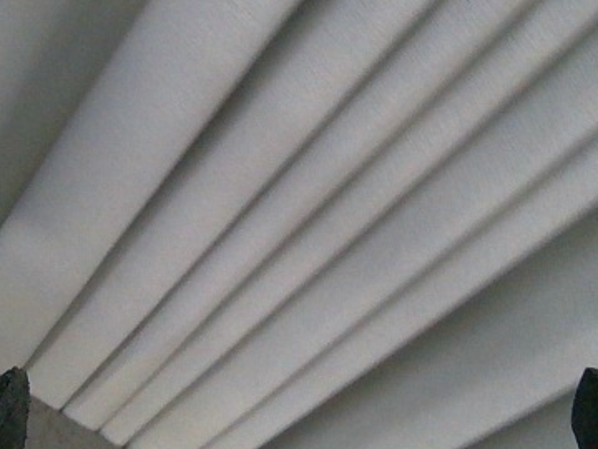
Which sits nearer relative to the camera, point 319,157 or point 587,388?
point 587,388

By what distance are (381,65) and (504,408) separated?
0.214 metres

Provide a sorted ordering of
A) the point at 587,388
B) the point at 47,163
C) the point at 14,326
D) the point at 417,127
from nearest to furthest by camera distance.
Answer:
the point at 587,388, the point at 417,127, the point at 47,163, the point at 14,326

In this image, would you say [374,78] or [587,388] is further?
[374,78]

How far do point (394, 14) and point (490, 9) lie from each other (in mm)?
34

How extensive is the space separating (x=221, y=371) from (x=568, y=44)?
0.253 m

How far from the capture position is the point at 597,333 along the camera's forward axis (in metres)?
0.340

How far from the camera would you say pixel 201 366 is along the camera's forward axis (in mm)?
389

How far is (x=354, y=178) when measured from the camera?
0.301 metres

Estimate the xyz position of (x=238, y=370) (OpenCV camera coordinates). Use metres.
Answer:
(-0.036, 0.086, 0.387)

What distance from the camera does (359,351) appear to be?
36.1cm

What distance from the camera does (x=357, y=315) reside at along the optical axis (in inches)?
13.43

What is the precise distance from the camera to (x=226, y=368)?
0.389 meters

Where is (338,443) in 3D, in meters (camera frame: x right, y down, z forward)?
(0.026, 0.147, 0.444)

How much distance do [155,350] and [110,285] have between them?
2.04 inches

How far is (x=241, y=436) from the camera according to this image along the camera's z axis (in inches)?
16.75

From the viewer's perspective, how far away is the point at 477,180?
0.290 meters

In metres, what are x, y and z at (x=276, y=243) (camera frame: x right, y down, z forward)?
(-0.011, 0.010, 0.325)

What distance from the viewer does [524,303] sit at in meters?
0.366

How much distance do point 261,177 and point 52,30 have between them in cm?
12.0

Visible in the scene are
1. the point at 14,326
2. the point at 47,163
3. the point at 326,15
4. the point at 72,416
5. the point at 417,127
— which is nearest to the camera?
the point at 326,15

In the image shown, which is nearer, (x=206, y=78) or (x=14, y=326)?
(x=206, y=78)

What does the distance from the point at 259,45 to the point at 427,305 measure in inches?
6.04
